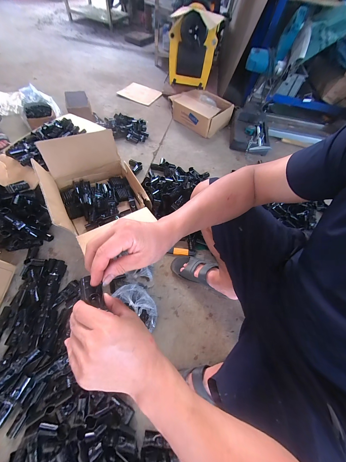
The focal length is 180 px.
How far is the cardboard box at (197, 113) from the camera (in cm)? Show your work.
Opposite edges: (169, 96), (227, 125)
Actual size ≈ 45.7 cm
Size in pixels = √((227 - 169)² + (125 - 96)²) = 65 px
Depth = focal length · actual size / size in pixels = 180 · 45.7 / 65 = 126.6 cm
